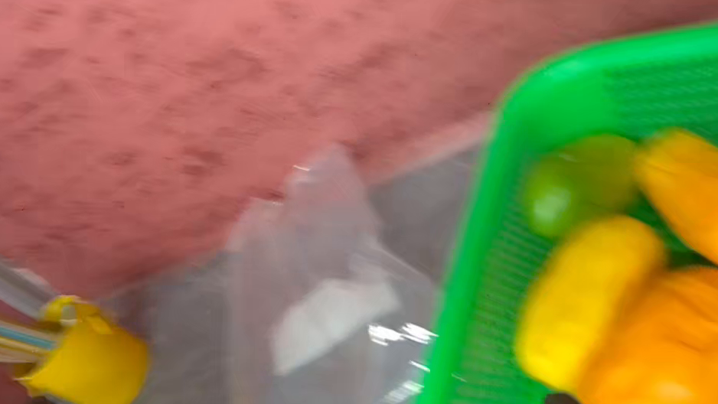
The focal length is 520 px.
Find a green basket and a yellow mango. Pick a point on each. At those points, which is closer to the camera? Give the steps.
Green basket: pixel (652, 76), depth ≈ 36.1 cm
Yellow mango: pixel (606, 261), depth ≈ 32.1 cm
Depths: 32.1 < 36.1
Answer: yellow mango
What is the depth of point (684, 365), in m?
0.258
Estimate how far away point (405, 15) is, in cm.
47.7
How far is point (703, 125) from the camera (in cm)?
36.5
